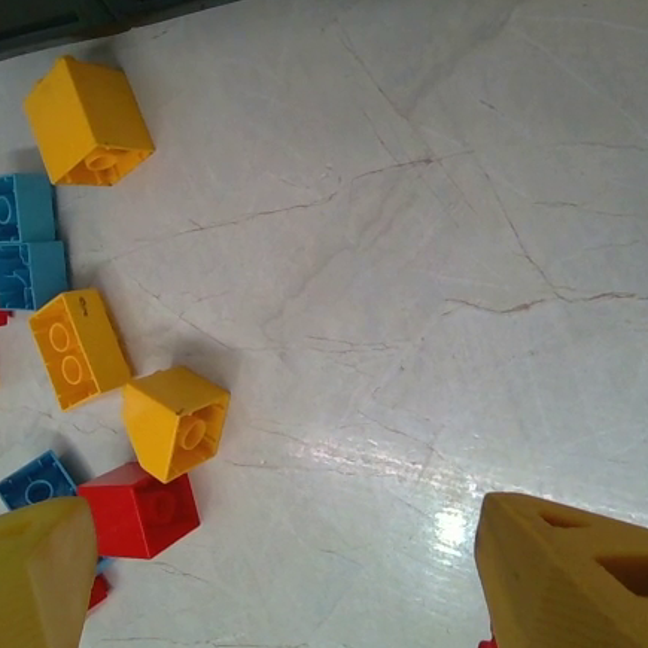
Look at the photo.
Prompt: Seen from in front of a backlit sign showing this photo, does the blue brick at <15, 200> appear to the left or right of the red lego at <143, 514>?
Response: Left.

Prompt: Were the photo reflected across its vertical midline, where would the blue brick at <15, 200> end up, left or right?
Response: Right.

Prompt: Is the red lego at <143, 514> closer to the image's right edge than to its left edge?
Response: No.

